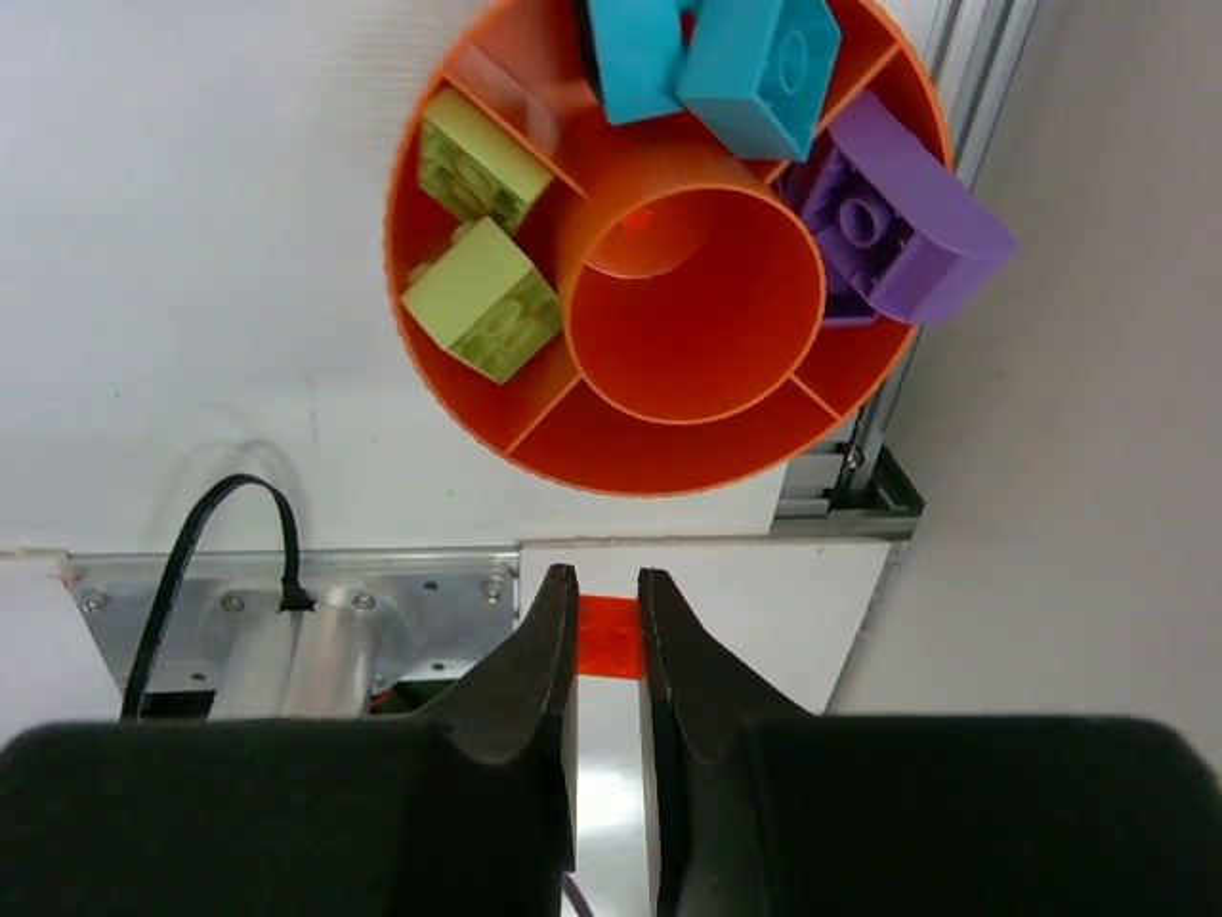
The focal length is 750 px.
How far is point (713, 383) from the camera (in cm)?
20.1
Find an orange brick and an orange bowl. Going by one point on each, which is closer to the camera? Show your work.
Orange brick: at (606, 642), depth ≈ 14.0 cm
Orange bowl: at (650, 436), depth ≈ 24.7 cm
Comparison: 14.0 < 24.7
Closer: orange brick
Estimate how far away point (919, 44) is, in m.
0.267
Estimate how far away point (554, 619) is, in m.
0.109
